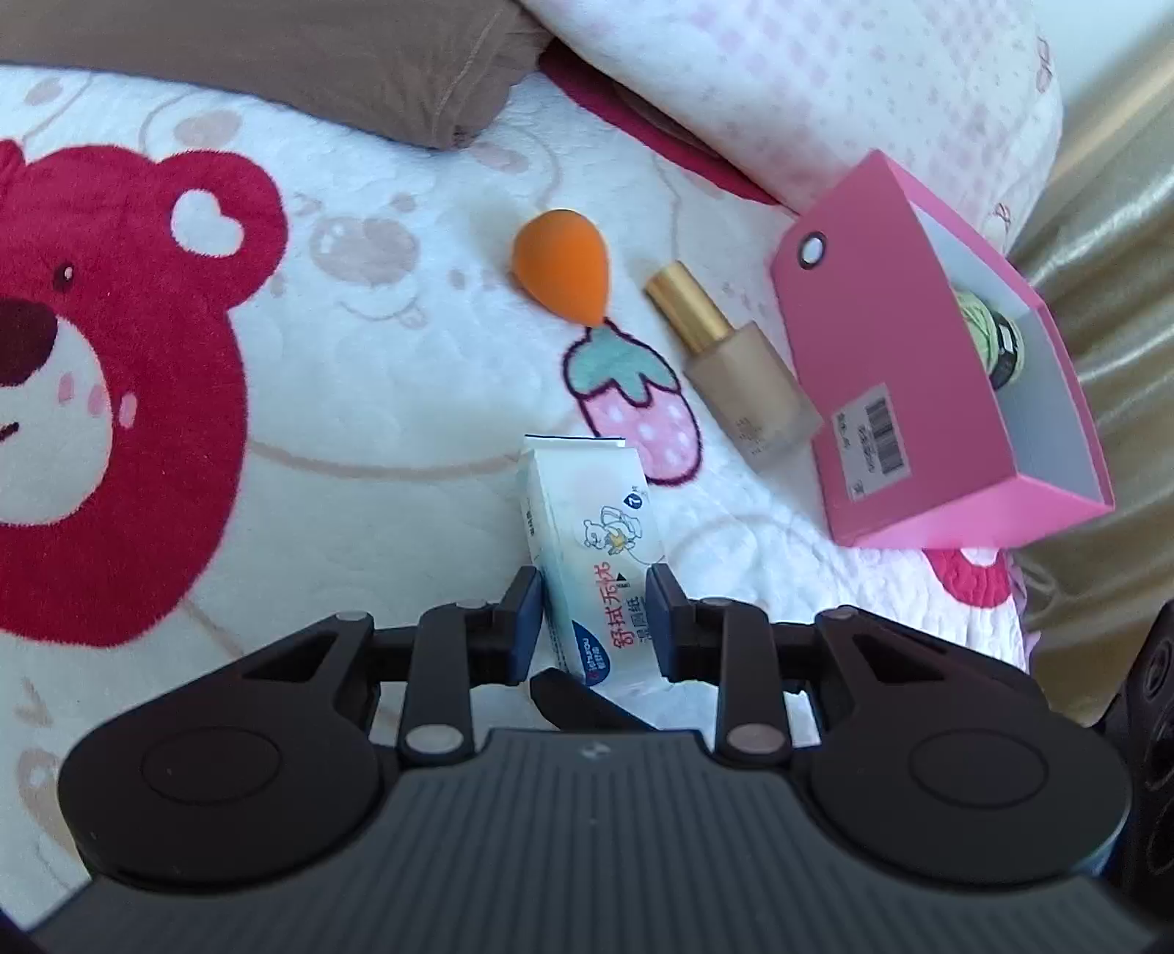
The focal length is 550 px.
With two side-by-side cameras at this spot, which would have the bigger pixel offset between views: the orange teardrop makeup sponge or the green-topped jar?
the orange teardrop makeup sponge

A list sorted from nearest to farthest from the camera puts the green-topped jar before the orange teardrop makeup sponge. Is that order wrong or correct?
wrong

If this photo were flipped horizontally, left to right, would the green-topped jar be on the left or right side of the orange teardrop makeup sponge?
left

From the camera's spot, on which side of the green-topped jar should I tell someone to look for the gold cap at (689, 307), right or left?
left

